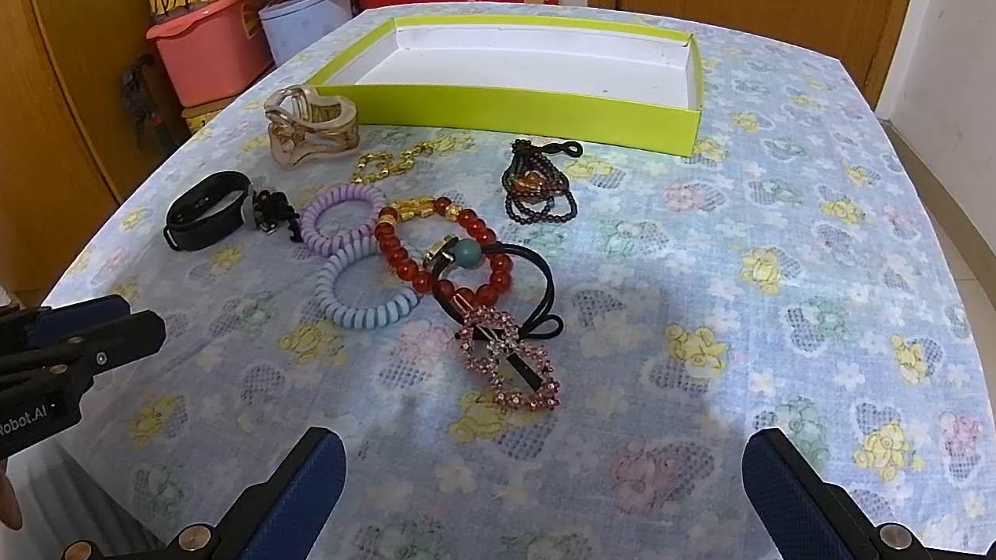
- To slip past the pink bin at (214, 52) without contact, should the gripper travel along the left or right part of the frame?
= right
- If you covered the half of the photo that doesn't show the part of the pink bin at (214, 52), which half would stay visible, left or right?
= left
